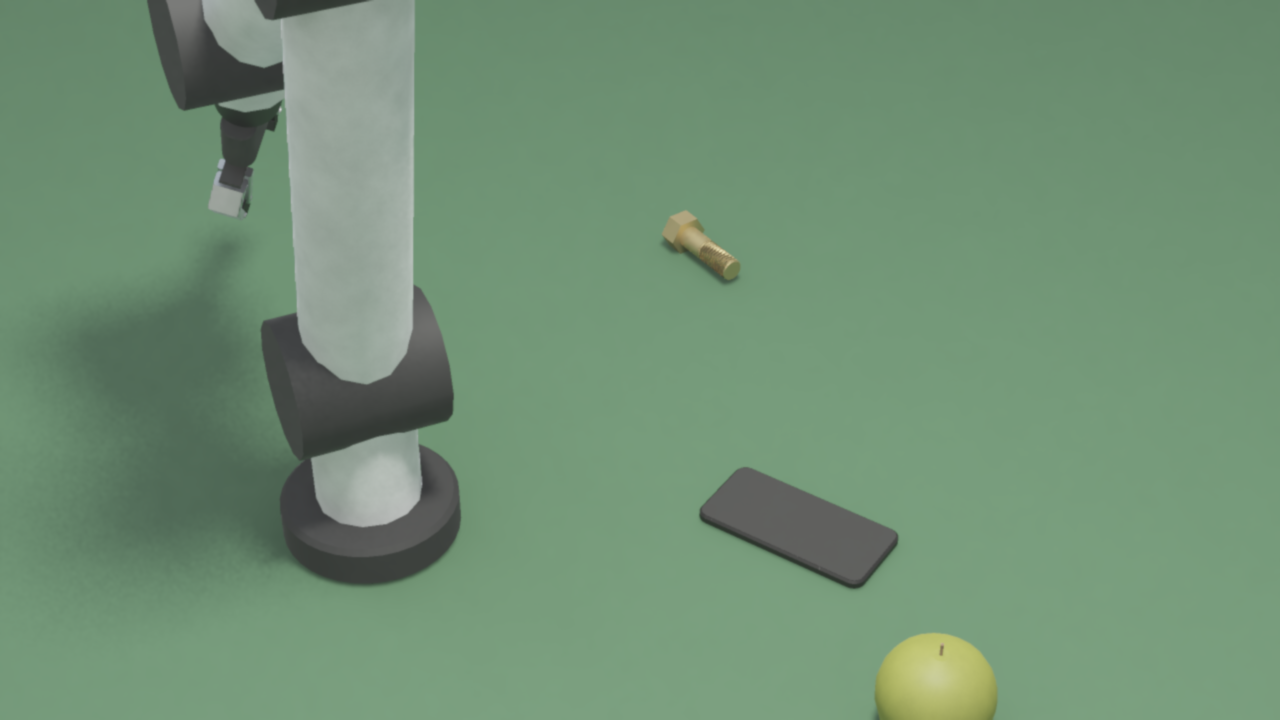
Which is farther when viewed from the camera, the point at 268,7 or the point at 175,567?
the point at 175,567

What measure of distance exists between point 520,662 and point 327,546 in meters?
0.169

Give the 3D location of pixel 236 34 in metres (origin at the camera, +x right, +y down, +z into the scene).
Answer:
(-0.259, -0.209, 1.330)

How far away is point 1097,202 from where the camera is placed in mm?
1931

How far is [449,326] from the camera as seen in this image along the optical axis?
1.780m

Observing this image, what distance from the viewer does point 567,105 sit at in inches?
81.23

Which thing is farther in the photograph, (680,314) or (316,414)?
(680,314)

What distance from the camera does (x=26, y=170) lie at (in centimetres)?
196.9

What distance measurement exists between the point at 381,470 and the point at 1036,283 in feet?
2.121

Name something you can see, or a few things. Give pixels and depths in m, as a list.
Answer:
- phone [799,527]: 1.572 m

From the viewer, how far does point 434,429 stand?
1674 millimetres

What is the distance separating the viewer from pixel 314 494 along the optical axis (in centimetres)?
156.0

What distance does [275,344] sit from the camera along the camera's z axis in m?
1.448

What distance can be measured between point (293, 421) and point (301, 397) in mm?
37

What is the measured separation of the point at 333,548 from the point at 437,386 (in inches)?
6.02

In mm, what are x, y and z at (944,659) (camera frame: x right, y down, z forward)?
(202, 198, 1374)

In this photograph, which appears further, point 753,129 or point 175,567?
point 753,129

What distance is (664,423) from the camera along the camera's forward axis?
1.680m
